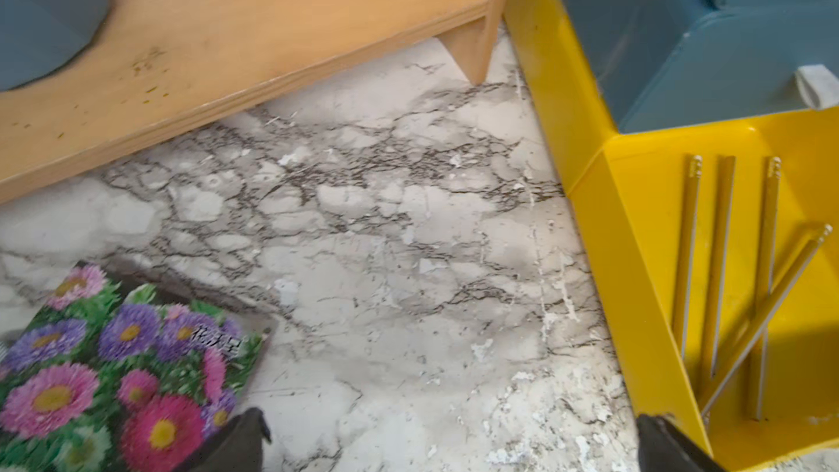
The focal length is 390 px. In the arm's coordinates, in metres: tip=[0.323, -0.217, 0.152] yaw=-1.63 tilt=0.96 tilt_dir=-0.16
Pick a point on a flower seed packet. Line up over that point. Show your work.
Flower seed packet: at (84, 390)
Spot straight below the gripper: (413, 435)
Error right in the picture ≈ -0.164 m
Error up in the picture ≈ 0.018 m
Picture right, in the arm's axes = (cos(yaw), sin(yaw)) = (cos(-1.63), sin(-1.63)) = (-0.059, -0.998)
Picture up, in the arm's axes = (-sin(yaw), cos(yaw)) = (0.998, -0.059)
Move = error right * picture right + error up * picture up = -0.164 * (-0.059, -0.998) + 0.018 * (0.998, -0.059) = (0.028, 0.163) m
Goal = tip + move = (0.323, -0.217) + (0.028, 0.163) = (0.351, -0.054) m
Length of the move = sqrt(0.028^2 + 0.163^2) = 0.165 m
Lined up before moving (within 0.02 m)? 0.165 >= 0.02, so no
